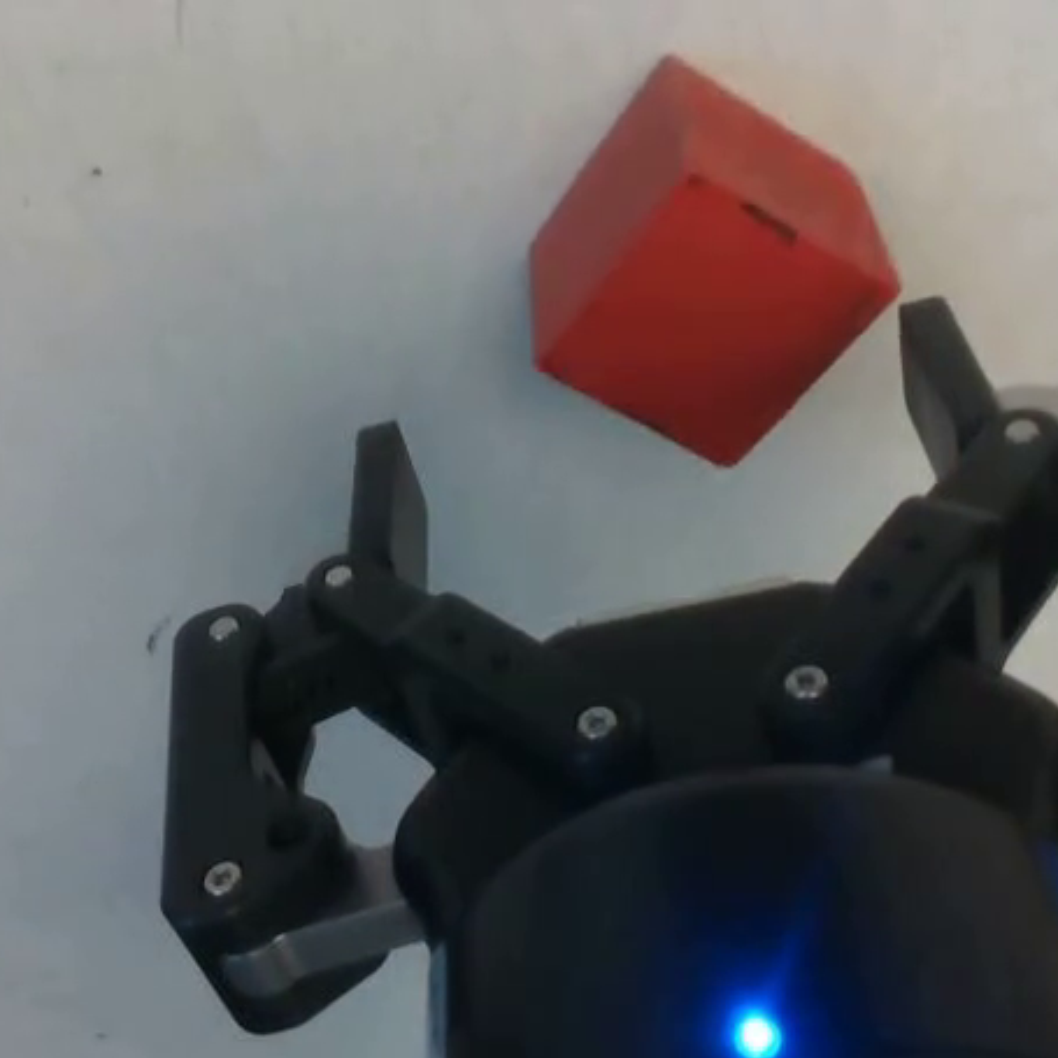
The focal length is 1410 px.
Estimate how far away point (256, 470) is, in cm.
35.2
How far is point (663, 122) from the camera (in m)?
0.26
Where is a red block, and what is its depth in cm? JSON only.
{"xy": [715, 259], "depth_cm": 25.2}
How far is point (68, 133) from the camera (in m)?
0.30
